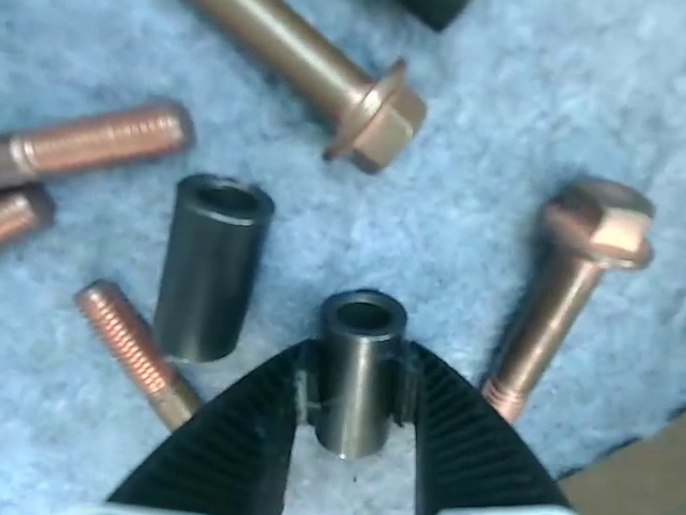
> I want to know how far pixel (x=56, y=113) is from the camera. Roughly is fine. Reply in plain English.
The depth of pixel (x=56, y=113) is 4 in.
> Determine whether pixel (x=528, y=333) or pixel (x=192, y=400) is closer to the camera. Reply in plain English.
Of pixel (x=528, y=333) and pixel (x=192, y=400), the lower depth value goes to pixel (x=528, y=333).
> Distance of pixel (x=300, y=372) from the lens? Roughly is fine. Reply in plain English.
The photo places pixel (x=300, y=372) at a depth of 4 in.
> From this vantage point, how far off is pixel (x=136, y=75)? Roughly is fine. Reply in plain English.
The distance between the lens and pixel (x=136, y=75) is 4 in.
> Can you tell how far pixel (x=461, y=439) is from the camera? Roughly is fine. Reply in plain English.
The z-distance from the camera to pixel (x=461, y=439) is 4 in.
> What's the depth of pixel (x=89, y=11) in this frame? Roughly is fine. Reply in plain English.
The distance between the lens and pixel (x=89, y=11) is 3 in.
